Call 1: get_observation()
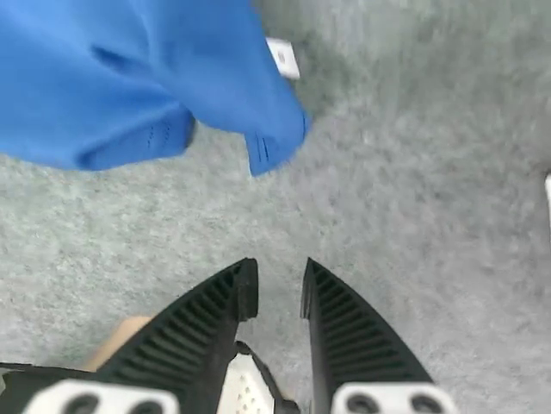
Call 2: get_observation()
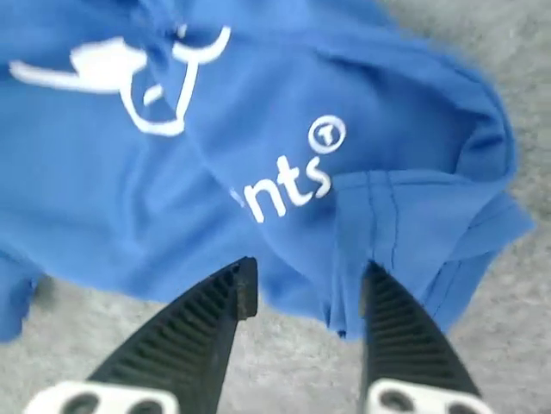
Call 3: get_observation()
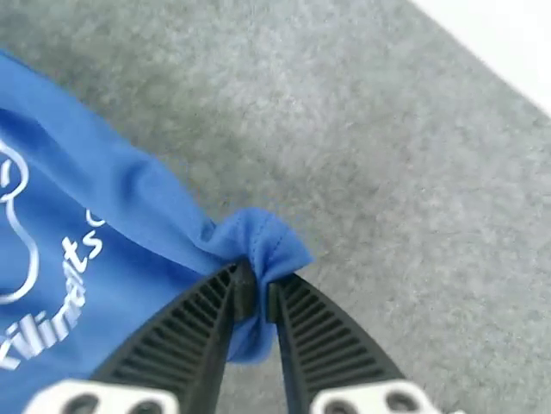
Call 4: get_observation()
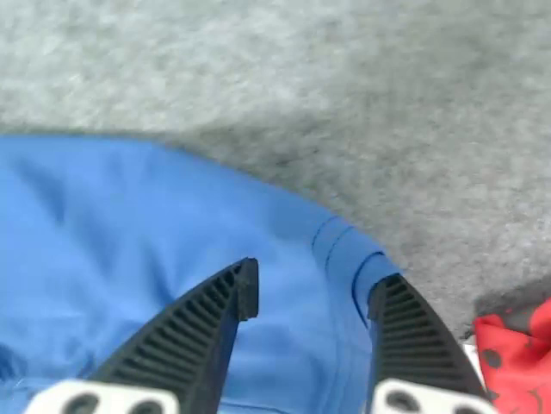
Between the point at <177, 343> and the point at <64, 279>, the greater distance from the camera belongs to the point at <64, 279>.
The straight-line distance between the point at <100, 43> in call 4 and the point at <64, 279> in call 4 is 117 mm.
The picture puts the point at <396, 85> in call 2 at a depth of 136 mm.
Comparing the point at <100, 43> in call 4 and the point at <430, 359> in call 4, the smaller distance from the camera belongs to the point at <430, 359> in call 4.
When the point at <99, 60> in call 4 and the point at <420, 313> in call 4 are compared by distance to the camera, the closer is the point at <420, 313> in call 4.
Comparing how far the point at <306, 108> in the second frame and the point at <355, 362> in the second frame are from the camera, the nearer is the point at <306, 108> in the second frame.
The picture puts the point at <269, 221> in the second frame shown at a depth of 150 mm.
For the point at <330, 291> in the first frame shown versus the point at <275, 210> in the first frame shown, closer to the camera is the point at <330, 291> in the first frame shown.
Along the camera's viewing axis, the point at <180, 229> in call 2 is 169 mm out.
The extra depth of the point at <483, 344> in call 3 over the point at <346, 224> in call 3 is 45 mm.
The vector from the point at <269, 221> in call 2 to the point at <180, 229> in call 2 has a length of 44 mm.
